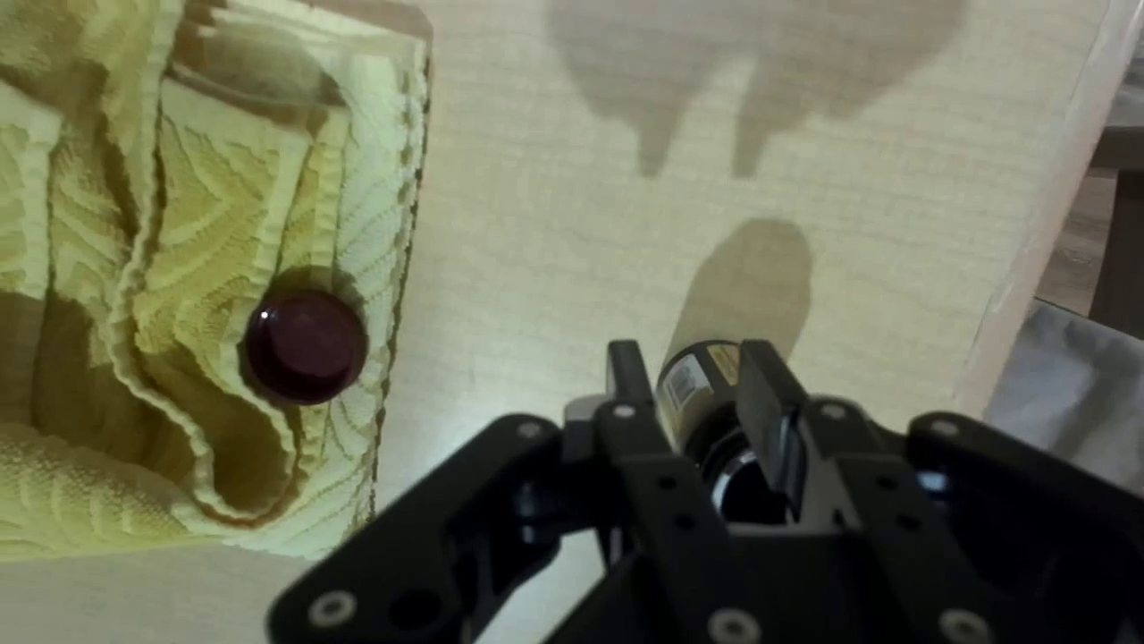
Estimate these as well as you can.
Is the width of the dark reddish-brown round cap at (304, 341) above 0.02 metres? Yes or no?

yes

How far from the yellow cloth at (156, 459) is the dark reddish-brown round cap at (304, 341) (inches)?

2.6 inches

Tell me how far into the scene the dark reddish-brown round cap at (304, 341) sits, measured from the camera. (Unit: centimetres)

23.3 centimetres

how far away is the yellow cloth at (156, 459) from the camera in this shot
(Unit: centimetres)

23.1 centimetres

